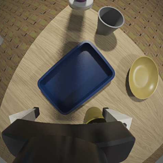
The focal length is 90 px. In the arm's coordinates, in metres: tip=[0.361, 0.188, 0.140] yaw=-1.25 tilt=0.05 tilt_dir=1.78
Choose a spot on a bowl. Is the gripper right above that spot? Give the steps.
Bowl: at (143, 77)
Spot straight below the gripper: (75, 91)
Offset right in the image ≈ 0.248 m
Offset up in the image ≈ 0.046 m
Image right, in the arm's axes = (cos(yaw), sin(yaw)) = (cos(-1.25), sin(-1.25)) = (0.315, -0.949)
Image up, in the arm's axes = (-sin(yaw), cos(yaw)) = (0.949, 0.315)
Move = offset right · image right + offset up · image up = 0.248 · (0.315, -0.949) + 0.046 · (0.949, 0.315) = (0.122, -0.221) m
New position = tip + move = (0.361, 0.188) + (0.122, -0.221) = (0.483, -0.033) m
Length of the move = √(0.122² + (-0.221)²) = 0.252 m
Lined up (within 0.02 m)? 0.252 ≥ 0.02, so no
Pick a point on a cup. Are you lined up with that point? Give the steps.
Cup: at (110, 19)
Spot straight below the gripper: (75, 91)
Offset right in the image ≈ 0.112 m
Offset up in the image ≈ 0.232 m
Image right, in the arm's axes = (cos(yaw), sin(yaw)) = (cos(-1.25), sin(-1.25)) = (0.315, -0.949)
Image up, in the arm's axes = (-sin(yaw), cos(yaw)) = (0.949, 0.315)
Move = offset right · image right + offset up · image up = 0.112 · (0.315, -0.949) + 0.232 · (0.949, 0.315) = (0.255, -0.033) m
New position = tip + move = (0.361, 0.188) + (0.255, -0.033) = (0.616, 0.155) m
Length of the move = √(0.255² + (-0.033)²) = 0.257 m
Lined up (within 0.02 m)? 0.257 ≥ 0.02, so no
